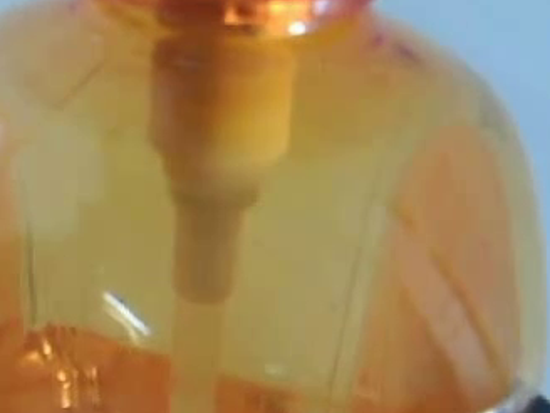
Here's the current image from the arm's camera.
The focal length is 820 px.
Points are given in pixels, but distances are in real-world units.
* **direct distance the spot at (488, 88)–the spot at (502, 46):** 2 cm
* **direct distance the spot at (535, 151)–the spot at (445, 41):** 8 cm
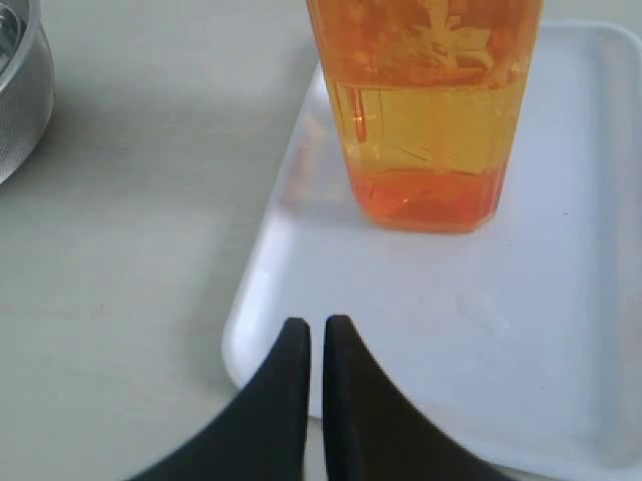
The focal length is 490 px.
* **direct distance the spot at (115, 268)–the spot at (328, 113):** 16 cm
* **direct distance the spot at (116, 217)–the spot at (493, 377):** 24 cm
